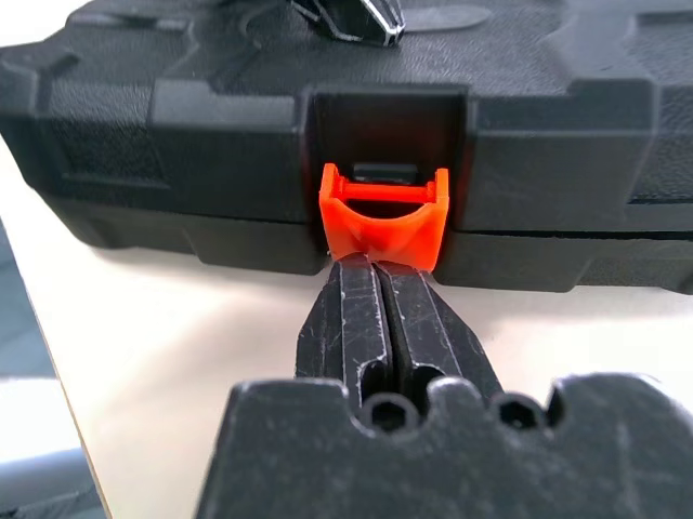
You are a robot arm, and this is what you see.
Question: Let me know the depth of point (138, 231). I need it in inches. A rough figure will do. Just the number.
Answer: 5

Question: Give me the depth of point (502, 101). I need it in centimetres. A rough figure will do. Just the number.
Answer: 9

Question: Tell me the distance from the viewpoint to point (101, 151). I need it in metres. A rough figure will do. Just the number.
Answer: 0.11

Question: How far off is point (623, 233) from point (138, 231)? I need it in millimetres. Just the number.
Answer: 136

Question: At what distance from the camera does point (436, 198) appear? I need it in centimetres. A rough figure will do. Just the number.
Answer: 9

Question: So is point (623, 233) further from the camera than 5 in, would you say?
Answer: Nope

